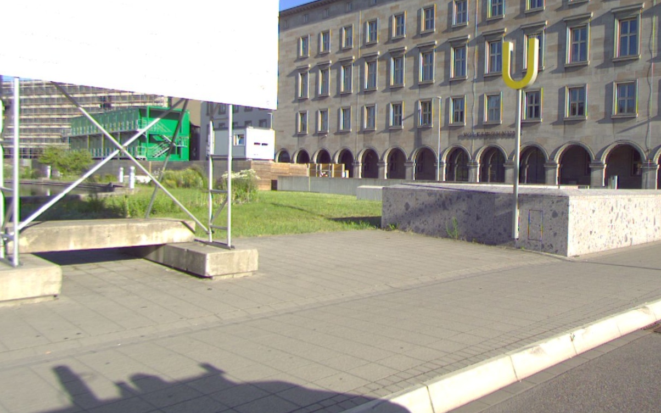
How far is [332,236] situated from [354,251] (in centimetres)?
210

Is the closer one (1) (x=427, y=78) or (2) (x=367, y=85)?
(1) (x=427, y=78)

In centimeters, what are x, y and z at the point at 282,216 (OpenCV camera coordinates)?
(-135, 27, 1605)

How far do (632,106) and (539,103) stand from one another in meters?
7.12

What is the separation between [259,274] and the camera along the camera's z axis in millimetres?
7774

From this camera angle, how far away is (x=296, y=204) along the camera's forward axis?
1935 cm

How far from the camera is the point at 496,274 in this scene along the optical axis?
26.6ft

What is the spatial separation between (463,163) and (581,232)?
1442 inches

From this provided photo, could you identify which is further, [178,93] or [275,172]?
[275,172]

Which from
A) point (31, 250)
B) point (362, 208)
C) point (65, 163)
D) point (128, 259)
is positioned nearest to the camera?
point (31, 250)

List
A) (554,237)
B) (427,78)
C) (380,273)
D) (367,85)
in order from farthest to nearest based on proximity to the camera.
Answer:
(367,85)
(427,78)
(554,237)
(380,273)

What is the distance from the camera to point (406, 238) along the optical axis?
1220 cm

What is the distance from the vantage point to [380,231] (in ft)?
44.1

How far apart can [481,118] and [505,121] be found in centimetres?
233

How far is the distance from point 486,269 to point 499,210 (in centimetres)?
346

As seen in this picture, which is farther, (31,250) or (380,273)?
(380,273)

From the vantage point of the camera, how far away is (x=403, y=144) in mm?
50741

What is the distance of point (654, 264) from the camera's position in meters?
9.03

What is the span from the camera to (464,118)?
4538 cm

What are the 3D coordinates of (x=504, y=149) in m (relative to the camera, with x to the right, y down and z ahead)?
(14.05, -4.41, 42.45)

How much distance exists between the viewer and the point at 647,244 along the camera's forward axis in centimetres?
1308

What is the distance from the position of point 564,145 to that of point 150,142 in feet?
152

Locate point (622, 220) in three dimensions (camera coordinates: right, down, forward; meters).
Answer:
(7.06, 0.33, 12.46)
